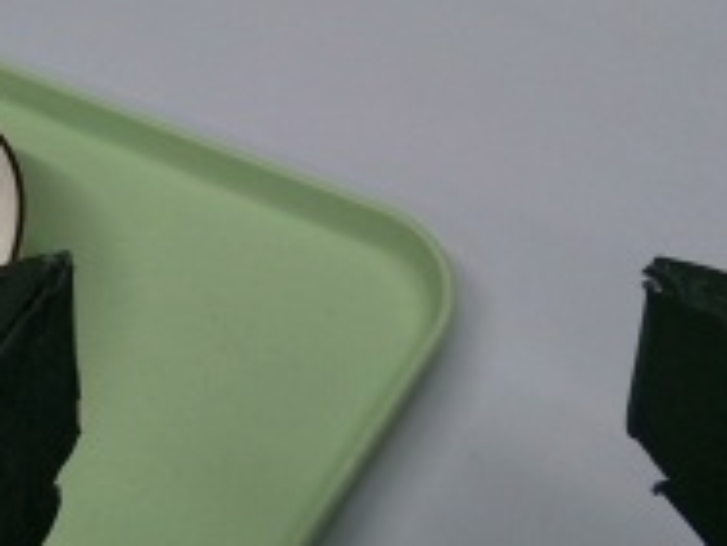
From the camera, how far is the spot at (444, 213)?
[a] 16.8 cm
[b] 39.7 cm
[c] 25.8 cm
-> c
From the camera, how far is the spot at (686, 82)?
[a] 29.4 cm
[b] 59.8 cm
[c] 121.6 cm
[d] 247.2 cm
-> a
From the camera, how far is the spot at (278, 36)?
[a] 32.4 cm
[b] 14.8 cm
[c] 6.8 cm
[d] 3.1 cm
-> a
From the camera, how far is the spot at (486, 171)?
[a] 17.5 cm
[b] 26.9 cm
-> b
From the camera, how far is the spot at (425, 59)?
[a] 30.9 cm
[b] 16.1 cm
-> a
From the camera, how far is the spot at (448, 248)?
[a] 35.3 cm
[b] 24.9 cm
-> b
